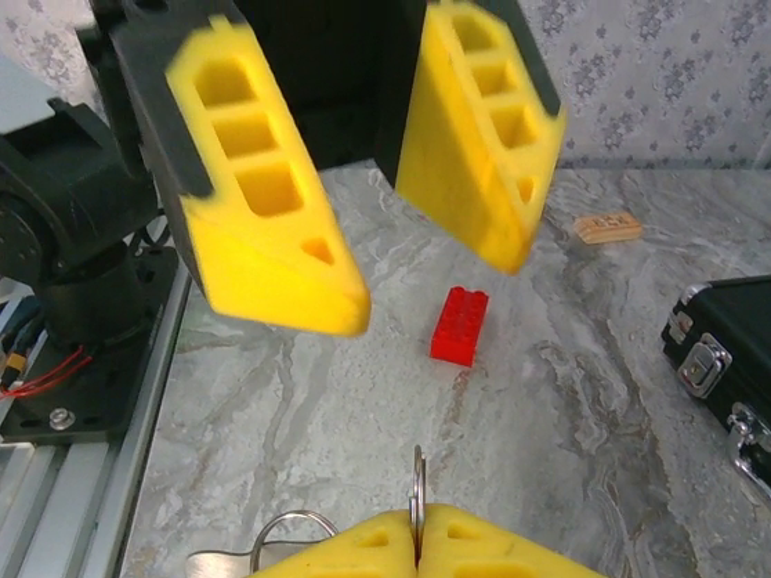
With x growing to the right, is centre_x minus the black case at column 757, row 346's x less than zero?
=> yes
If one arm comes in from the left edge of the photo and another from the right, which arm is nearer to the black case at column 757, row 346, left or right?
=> right
